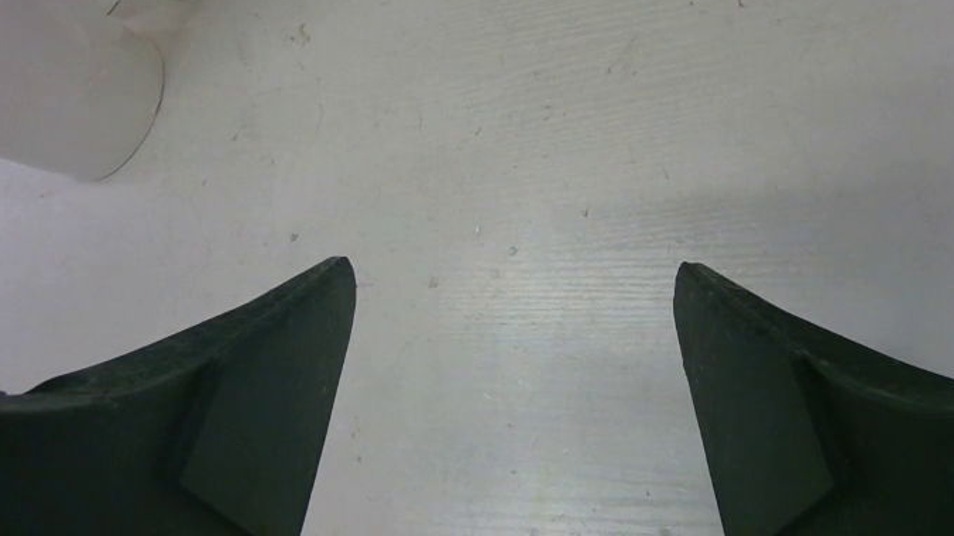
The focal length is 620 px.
how far do the fingers have to go forward to get to the plain white roll at (44, 102)
(in cm) -> ~18.5 cm.
Should you shift left or right to be lined up with the plain white roll at (44, 102)? -> Left.
